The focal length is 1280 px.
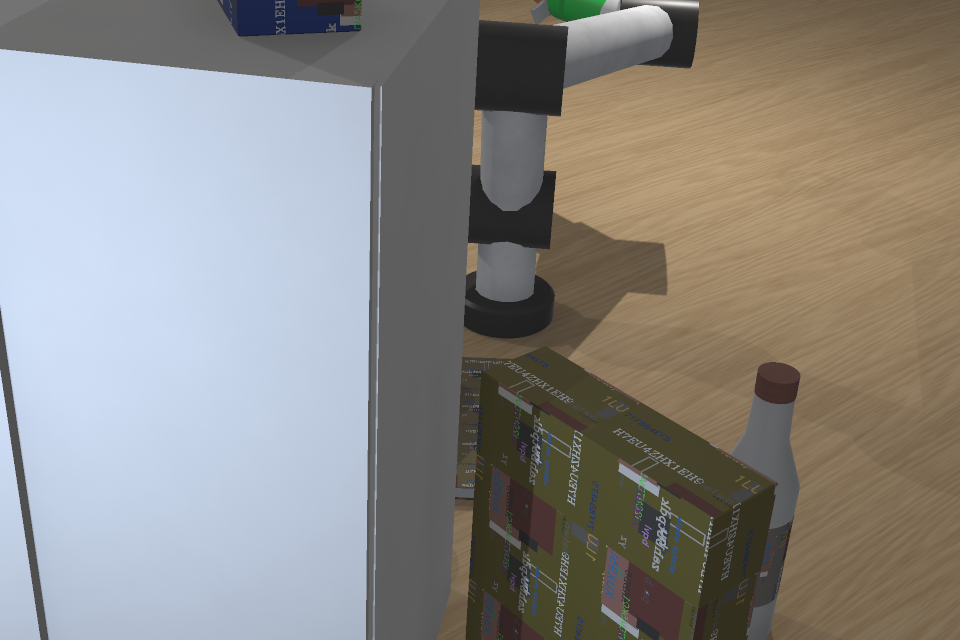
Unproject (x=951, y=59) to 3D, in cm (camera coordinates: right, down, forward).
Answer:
(90.7, -50.1, 246.1)

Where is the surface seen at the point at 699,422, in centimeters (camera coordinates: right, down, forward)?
(21.9, 10.2, 127.8)

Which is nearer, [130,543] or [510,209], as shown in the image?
[130,543]

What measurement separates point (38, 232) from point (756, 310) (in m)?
1.03

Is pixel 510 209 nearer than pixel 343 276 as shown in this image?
No

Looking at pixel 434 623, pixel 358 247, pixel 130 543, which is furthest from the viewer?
pixel 434 623

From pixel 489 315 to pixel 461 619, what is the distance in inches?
17.94

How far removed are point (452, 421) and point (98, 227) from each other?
0.37 metres

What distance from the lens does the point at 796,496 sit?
0.94 m

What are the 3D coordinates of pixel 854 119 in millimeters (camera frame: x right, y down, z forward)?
(621, -332, 2120)

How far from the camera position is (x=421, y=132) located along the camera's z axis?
66.8 cm

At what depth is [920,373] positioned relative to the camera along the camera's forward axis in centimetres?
138.7

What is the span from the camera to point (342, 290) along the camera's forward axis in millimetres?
609

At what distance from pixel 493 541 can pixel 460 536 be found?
23.7cm

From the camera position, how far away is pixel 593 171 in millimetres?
1858

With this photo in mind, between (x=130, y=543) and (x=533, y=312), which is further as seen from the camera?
(x=533, y=312)

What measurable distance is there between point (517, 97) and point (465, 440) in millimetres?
329

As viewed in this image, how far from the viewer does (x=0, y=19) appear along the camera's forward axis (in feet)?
2.68

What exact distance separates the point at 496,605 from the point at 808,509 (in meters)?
0.40

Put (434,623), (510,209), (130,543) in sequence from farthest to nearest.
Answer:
1. (510,209)
2. (434,623)
3. (130,543)

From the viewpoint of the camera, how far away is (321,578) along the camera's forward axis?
0.70 m

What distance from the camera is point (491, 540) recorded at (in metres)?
0.87

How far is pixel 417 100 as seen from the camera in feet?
2.12
